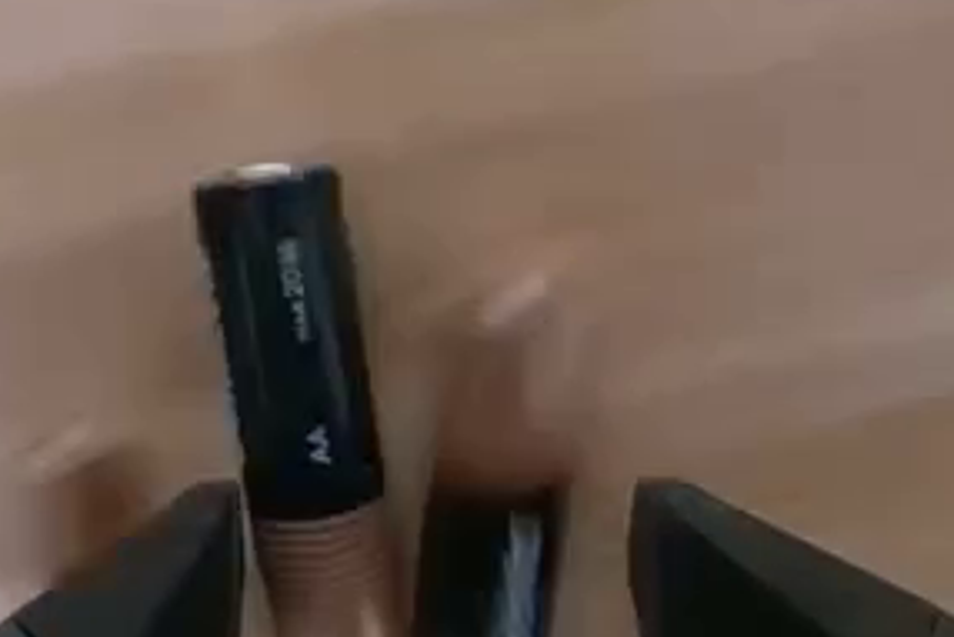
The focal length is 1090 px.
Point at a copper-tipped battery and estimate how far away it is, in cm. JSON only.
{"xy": [268, 205], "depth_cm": 10.3}
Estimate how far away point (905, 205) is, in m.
0.110
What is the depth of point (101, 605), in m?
0.075
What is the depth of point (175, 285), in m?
0.117
